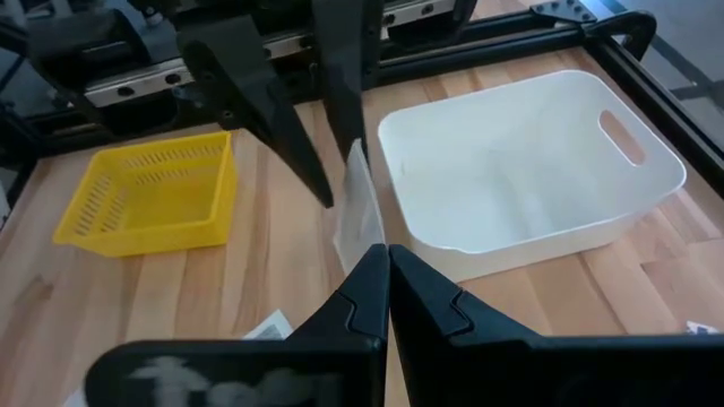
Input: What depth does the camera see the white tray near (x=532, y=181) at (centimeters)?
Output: 34.9
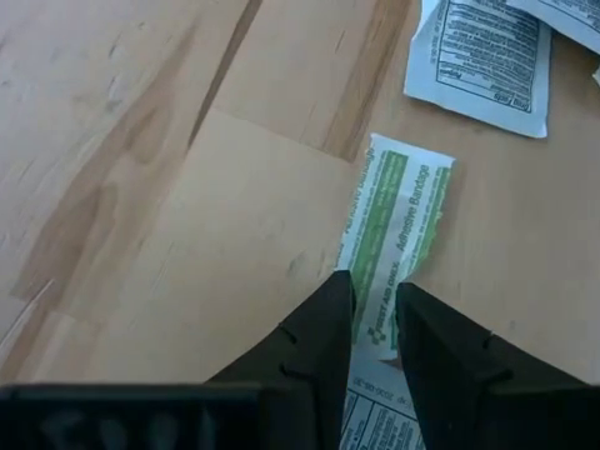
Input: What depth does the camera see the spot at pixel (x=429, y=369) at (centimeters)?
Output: 7.8
